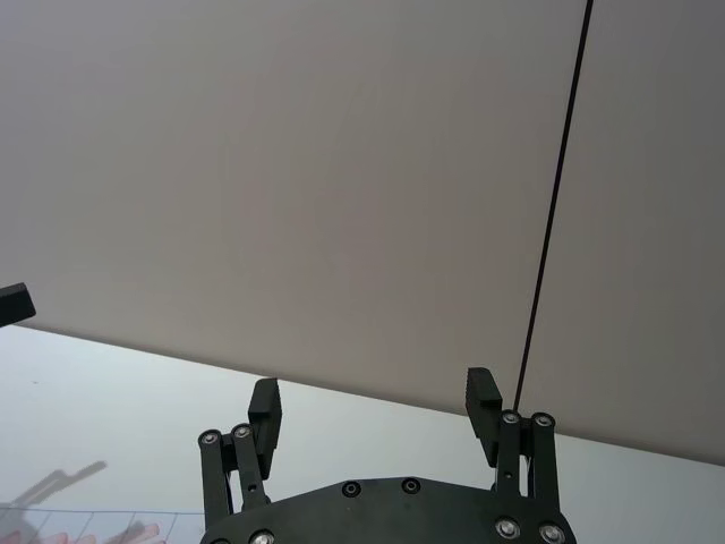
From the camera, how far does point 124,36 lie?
40.9cm

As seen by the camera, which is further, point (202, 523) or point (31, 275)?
point (31, 275)

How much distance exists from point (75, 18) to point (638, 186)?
0.514 metres

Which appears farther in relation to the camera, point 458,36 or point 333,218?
point 333,218

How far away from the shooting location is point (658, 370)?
1.235ft

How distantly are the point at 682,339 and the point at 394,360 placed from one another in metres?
0.249

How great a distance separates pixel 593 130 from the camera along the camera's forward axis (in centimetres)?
32.6

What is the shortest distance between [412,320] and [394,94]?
0.666ft

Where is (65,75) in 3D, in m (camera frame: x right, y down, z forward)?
(-0.298, -0.198, 0.444)

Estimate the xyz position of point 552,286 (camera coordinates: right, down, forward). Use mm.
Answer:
(162, 12, 377)

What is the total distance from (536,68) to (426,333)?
0.243 meters

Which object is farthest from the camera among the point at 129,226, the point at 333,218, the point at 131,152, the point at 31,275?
the point at 31,275

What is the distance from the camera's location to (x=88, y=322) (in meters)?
0.568

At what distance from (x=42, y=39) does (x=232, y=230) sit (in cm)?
26.2

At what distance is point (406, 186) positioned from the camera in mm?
383

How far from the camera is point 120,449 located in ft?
1.318

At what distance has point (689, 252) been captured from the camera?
33.5 cm

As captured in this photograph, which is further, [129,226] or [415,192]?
[129,226]

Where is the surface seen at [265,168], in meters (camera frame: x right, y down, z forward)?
(-0.089, -0.097, 0.417)

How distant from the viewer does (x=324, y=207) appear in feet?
1.358

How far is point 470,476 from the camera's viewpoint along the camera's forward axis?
1.244 ft

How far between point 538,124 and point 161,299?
1.432 ft

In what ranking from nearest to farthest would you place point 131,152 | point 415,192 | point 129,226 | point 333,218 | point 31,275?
point 415,192 < point 333,218 < point 131,152 < point 129,226 < point 31,275
